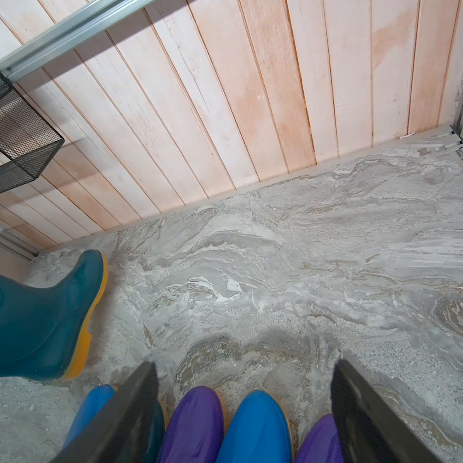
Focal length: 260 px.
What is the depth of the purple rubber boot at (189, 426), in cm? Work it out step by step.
Physical span: about 7.4 cm
Opposite edges: (169, 421), (223, 436)
Span in the image = sqrt((223 - 169)^2 + (436 - 421)^2) = 56 px
Distance from the camera = focal length * physical span / span in the image = 260 * 7.4 / 56 = 34.4 cm
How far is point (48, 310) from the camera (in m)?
0.42
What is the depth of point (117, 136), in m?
0.55
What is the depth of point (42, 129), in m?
0.54
